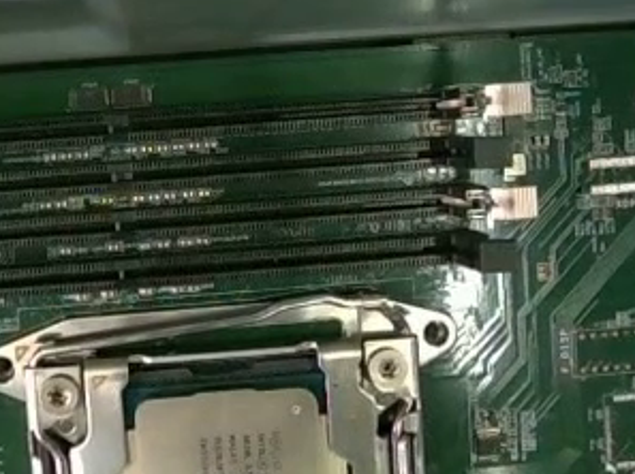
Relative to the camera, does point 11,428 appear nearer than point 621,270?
Yes

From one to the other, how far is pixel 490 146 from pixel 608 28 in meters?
0.045

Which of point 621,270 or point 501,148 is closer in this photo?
point 501,148

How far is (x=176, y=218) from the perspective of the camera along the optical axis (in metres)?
0.178

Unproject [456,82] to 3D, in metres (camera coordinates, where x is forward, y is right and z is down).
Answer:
(0.186, 0.029, -0.033)

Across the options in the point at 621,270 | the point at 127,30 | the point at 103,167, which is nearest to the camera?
the point at 127,30

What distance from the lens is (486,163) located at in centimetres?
17.2

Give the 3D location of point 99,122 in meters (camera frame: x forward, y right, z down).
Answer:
(0.173, -0.046, -0.024)

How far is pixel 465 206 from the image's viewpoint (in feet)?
0.594

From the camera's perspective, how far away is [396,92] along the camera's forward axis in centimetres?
18.4

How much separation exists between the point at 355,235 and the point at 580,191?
2.01 inches

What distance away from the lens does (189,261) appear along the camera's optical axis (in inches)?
7.06

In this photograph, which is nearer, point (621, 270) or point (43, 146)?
point (43, 146)

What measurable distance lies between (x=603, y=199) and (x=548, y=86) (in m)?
0.028

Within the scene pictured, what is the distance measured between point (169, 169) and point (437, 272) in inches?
2.45

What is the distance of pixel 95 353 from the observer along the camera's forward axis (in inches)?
6.98

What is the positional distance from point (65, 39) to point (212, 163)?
4.0cm

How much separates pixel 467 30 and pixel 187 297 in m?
0.082

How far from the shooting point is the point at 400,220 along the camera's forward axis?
0.186 meters

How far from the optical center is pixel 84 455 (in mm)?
175

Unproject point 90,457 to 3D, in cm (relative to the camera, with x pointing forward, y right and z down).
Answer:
(17.6, -4.7, 4.6)

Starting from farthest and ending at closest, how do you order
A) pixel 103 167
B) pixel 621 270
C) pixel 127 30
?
pixel 621 270, pixel 103 167, pixel 127 30

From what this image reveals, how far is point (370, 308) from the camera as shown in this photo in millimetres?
187
